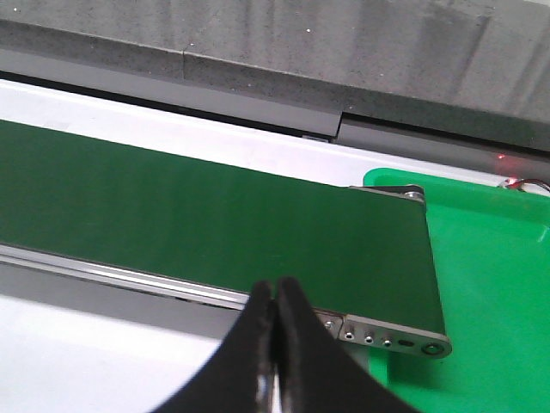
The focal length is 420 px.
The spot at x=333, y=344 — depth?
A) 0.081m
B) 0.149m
A
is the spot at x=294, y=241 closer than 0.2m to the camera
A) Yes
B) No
B
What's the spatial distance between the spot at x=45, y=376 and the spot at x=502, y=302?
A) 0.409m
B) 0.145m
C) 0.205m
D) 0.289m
A
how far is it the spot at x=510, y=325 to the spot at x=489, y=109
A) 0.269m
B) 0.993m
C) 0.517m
A
